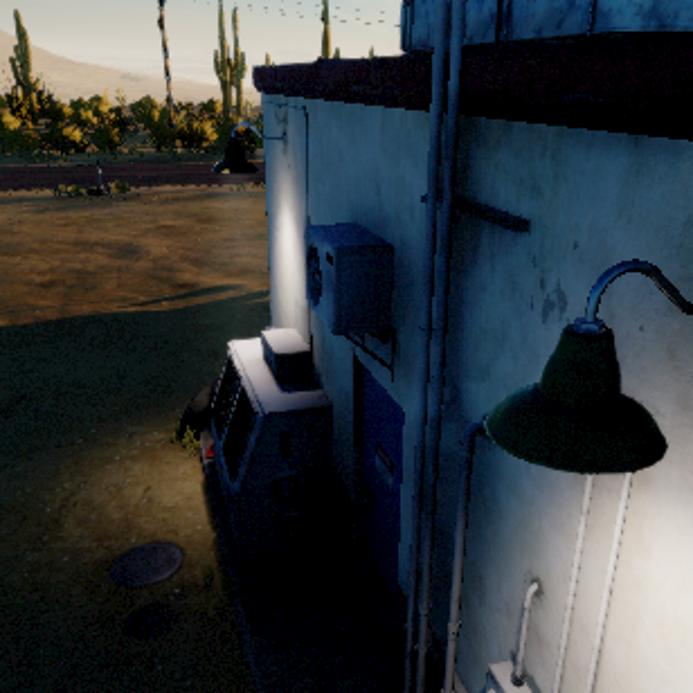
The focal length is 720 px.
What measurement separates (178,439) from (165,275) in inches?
359

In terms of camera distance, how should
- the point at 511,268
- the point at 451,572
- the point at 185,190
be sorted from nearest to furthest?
the point at 511,268 < the point at 451,572 < the point at 185,190

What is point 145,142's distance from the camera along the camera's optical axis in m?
48.1

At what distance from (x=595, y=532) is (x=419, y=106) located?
7.71ft

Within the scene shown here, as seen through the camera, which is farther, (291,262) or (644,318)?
(291,262)

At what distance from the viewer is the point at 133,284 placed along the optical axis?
56.2 feet

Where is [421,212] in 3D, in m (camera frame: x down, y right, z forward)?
(-0.73, 0.43, 4.07)

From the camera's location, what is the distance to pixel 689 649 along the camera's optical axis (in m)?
2.16

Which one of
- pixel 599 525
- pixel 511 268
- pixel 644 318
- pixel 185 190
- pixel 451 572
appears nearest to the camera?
pixel 644 318

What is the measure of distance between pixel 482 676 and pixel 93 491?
5726 millimetres

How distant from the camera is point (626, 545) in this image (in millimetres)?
2446

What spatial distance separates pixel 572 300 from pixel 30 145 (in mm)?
42720

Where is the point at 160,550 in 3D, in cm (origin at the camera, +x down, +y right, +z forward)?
(202, -182, 708)

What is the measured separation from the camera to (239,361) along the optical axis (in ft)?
24.6

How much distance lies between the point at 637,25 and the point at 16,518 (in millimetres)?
7354

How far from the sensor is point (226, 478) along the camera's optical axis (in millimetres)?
7220

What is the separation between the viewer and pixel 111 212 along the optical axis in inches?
1002

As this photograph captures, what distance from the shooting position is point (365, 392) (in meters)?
5.69

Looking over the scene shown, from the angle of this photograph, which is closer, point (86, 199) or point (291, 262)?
point (291, 262)

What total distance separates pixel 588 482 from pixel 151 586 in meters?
5.10

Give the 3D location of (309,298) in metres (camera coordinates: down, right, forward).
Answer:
(-0.32, -0.24, 5.08)

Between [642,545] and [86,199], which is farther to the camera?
[86,199]

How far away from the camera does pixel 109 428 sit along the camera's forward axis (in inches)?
388
